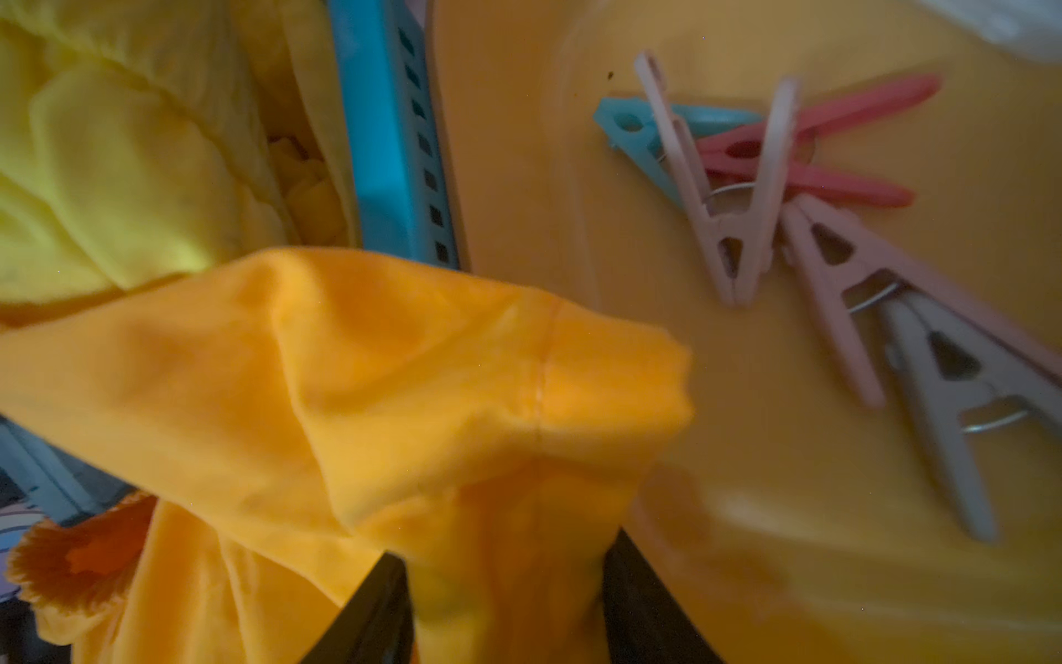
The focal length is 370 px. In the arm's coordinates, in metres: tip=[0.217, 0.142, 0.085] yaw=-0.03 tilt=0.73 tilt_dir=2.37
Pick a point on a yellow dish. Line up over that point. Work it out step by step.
Yellow dish: at (574, 230)
Where the gripper would land: (608, 466)
Gap right in the image ~ -0.014 m
Gap up in the image ~ 0.092 m
Image right, in the arm's axes = (cos(yaw), sin(yaw)) = (cos(-0.03), sin(-0.03)) = (1.000, -0.030)
Image up, in the arm's axes = (-sin(yaw), cos(yaw)) = (0.030, 1.000)
Move = gap right * image right + gap up * image up = -0.014 * (1.000, -0.030) + 0.092 * (0.030, 1.000) = (-0.011, 0.092) m
Target = tip + move = (0.217, 0.142) + (-0.011, 0.092) = (0.206, 0.234) m
Distance to move = sqrt((-0.011)**2 + 0.092**2) = 0.093 m
Already lined up (within 0.02 m)? 0.093 >= 0.02, so no
